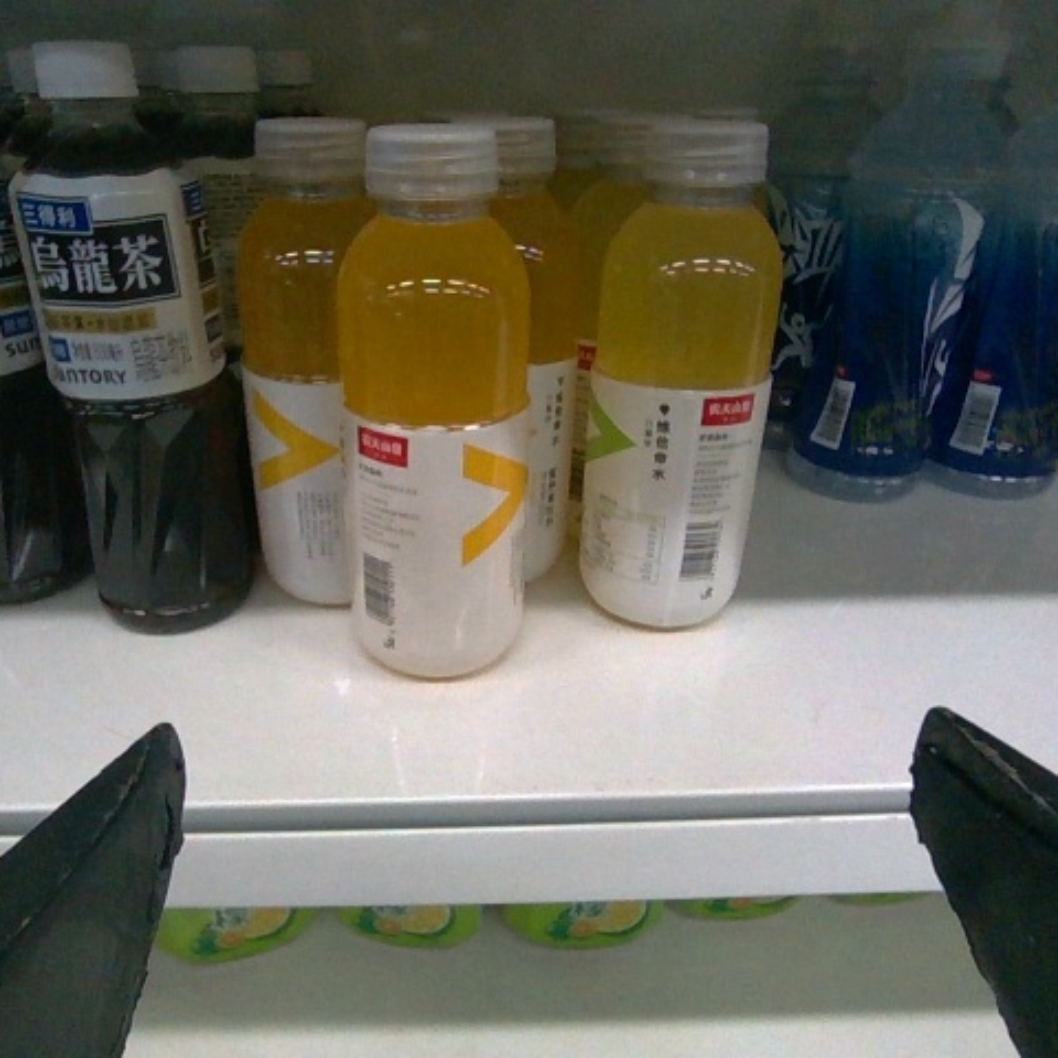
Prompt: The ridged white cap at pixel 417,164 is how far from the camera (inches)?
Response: Depth: 10.1 inches.

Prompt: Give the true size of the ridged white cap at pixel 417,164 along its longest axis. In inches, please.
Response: close to 1.5 inches

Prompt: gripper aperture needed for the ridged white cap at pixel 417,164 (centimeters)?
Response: It's about 2.1 centimeters across.

